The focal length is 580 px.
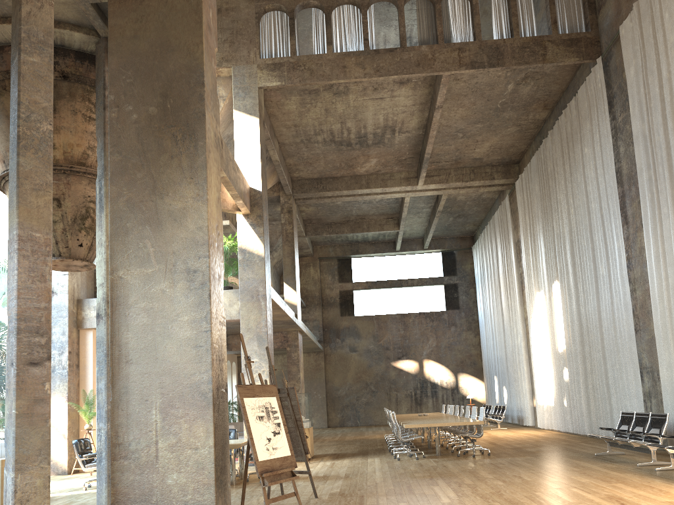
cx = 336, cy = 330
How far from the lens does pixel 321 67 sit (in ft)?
44.8

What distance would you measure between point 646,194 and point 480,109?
21.7 feet

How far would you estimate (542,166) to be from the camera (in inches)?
688

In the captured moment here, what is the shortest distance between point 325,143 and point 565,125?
7017 millimetres

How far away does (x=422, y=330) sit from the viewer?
29556 millimetres

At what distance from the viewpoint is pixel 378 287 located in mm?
29948

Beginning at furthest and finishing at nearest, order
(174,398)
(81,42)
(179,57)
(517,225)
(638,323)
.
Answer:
1. (517,225)
2. (638,323)
3. (81,42)
4. (179,57)
5. (174,398)

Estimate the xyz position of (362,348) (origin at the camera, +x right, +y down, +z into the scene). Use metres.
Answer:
(1.33, 0.93, 29.63)

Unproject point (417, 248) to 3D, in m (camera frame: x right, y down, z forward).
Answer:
(4.15, -4.24, 29.74)

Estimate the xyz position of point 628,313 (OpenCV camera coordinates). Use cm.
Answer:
(624, -37, 1240)

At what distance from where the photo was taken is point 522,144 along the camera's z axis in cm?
1902

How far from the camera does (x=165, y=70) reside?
6422 millimetres

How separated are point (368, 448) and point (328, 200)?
1013cm

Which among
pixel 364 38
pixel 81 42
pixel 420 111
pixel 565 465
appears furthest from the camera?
pixel 420 111

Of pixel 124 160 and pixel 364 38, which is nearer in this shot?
pixel 124 160

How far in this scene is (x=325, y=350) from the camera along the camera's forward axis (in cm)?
2973

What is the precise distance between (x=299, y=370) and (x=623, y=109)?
12.4 meters

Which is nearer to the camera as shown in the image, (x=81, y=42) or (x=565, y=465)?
(x=81, y=42)

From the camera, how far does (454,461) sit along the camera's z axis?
451 inches

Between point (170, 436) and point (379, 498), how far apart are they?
10.1 feet

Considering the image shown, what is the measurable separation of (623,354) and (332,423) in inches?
720

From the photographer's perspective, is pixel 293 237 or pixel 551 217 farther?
pixel 293 237

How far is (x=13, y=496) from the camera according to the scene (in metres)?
5.20
